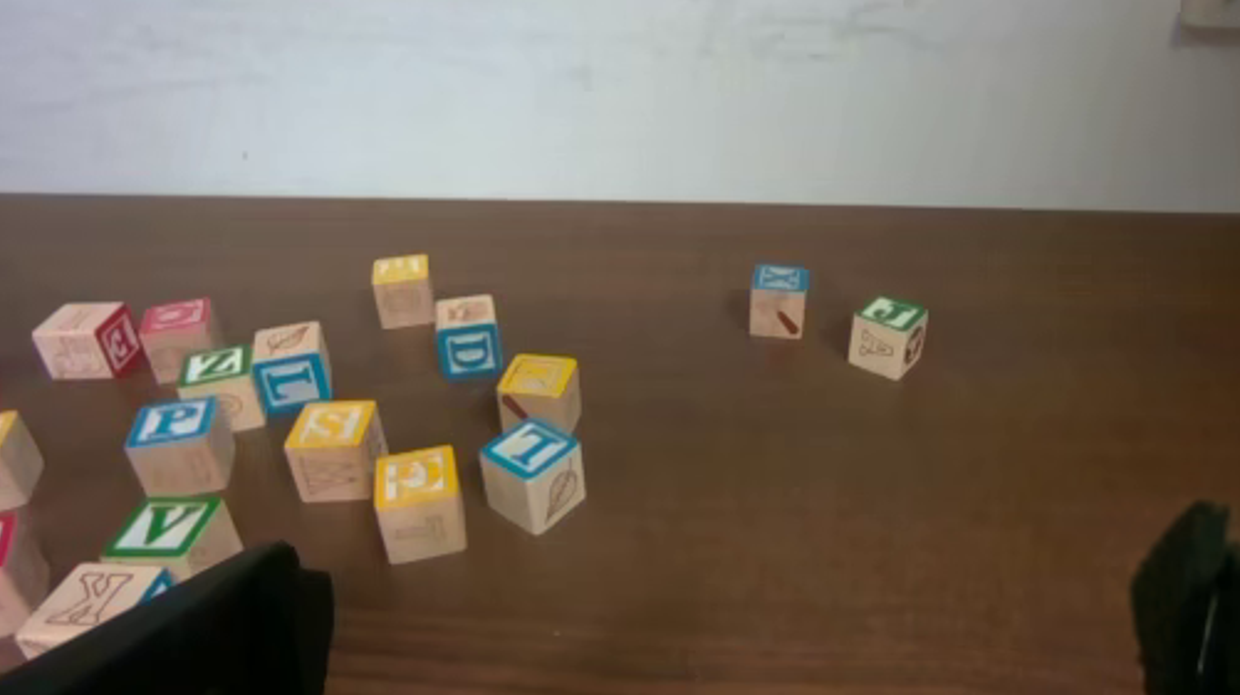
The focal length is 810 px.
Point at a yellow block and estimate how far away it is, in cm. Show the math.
Position in the image: (417, 476)
Edges: (374, 484), (455, 471)
Apparent span = √((455 - 374)² + (484 - 471)²) = 82 px
True span ≈ 3.0 cm
Distance from the camera = focal length · true span / apparent span = 810 · 3.0 / 82 = 29.6 cm
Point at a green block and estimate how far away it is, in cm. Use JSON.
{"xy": [164, 530], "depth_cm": 29.0}
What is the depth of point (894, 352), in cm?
42.2
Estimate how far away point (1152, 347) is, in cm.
46.0
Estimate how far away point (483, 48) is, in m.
0.584
